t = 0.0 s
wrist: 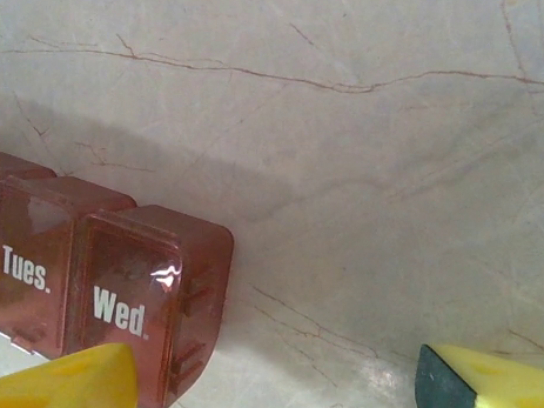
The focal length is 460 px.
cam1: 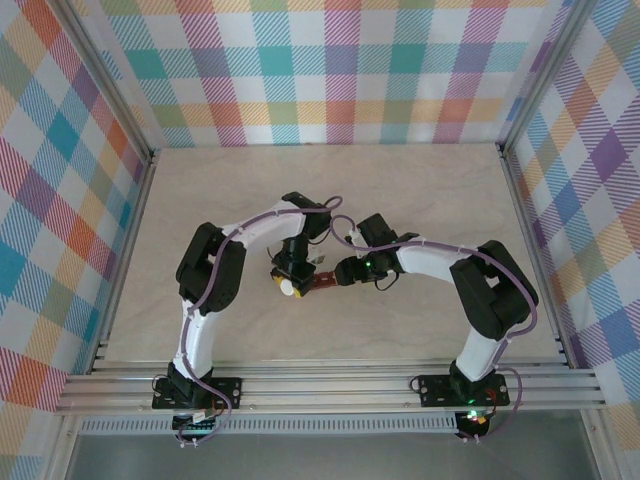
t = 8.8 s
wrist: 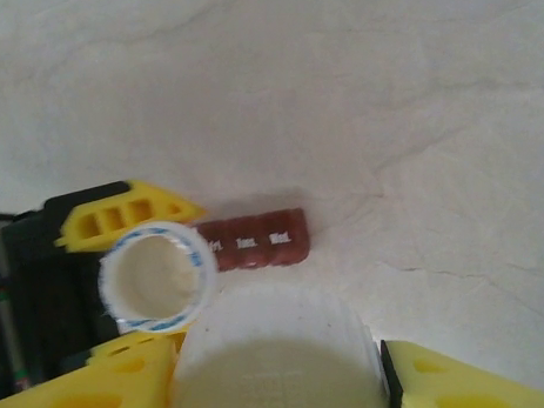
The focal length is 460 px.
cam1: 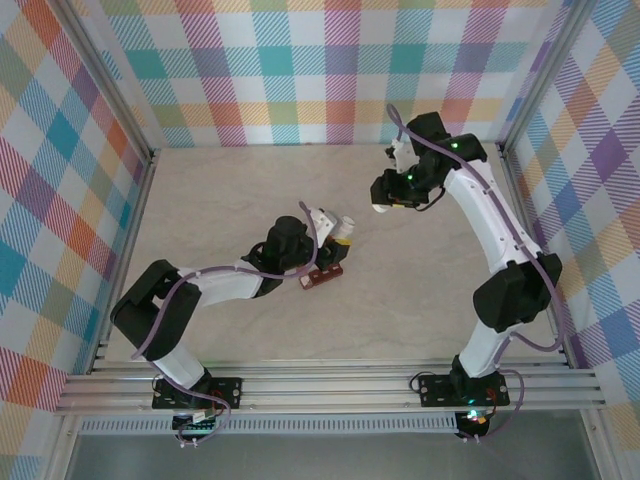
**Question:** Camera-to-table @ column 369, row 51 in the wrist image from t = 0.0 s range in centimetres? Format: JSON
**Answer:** {"value_cm": 9.0}

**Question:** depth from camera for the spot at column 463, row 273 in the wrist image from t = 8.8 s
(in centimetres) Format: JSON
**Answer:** {"value_cm": 30.3}

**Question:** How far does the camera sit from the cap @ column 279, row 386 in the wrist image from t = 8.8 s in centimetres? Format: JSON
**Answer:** {"value_cm": 7.9}

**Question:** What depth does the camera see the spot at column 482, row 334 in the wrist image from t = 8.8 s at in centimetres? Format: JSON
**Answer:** {"value_cm": 30.2}

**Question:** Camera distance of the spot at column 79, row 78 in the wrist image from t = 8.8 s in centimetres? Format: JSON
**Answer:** {"value_cm": 43.6}

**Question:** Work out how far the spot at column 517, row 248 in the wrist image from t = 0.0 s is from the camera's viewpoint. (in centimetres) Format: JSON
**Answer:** {"value_cm": 8.4}

